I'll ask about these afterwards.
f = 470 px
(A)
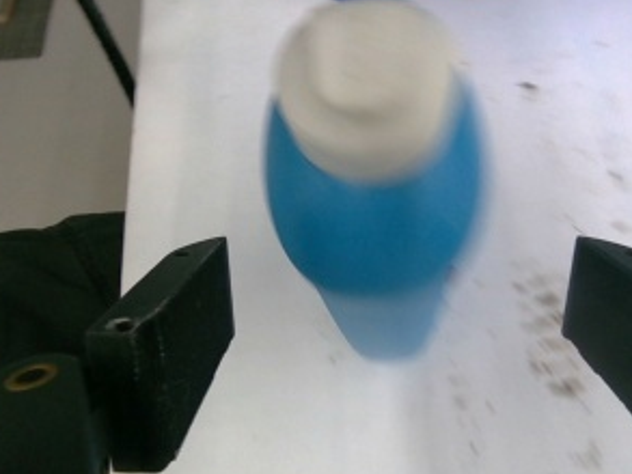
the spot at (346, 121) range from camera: 7.5 cm.
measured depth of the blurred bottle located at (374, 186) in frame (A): 8.7 cm.
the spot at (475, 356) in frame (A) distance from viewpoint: 23.8 cm.
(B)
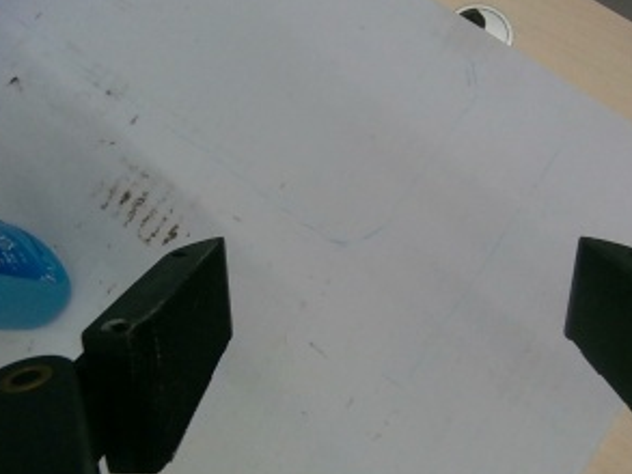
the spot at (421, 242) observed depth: 32.1 cm.
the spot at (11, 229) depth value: 31.2 cm.
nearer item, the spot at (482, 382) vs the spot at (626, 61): The spot at (482, 382).
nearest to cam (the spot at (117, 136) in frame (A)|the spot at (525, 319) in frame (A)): The spot at (525, 319) in frame (A).
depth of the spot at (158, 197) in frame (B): 34.7 cm.
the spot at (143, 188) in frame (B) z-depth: 35.0 cm.
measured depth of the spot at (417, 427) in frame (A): 23.2 cm.
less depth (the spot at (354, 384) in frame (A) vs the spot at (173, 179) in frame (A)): The spot at (354, 384) in frame (A).
